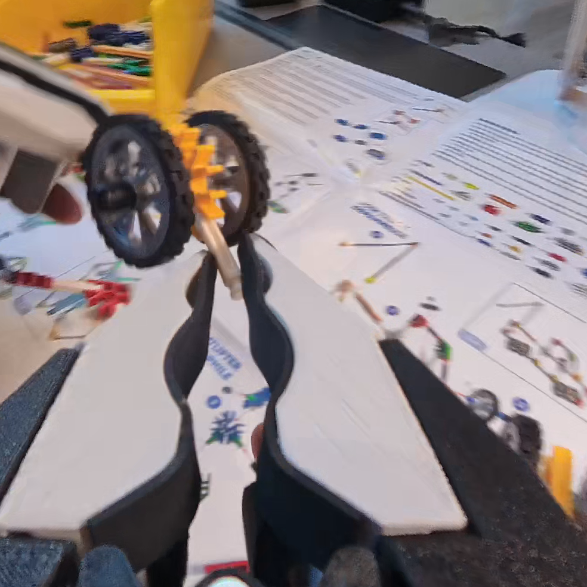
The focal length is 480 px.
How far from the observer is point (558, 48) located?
7.389ft

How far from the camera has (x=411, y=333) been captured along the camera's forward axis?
0.816 feet

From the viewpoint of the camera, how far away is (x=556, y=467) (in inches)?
7.05

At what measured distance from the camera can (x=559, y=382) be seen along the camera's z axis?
0.235 meters

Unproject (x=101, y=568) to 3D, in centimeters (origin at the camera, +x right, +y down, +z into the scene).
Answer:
(-2.4, 3.3, 5.5)

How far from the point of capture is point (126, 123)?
133 millimetres

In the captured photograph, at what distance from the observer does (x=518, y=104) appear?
1.349 ft

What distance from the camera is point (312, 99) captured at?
41.0cm

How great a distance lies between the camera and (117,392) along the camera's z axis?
80mm

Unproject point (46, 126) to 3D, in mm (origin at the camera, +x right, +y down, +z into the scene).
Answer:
(-79, -53, 143)

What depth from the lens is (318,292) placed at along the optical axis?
0.369 feet

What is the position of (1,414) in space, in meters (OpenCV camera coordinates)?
(-0.049, 0.020, 0.074)
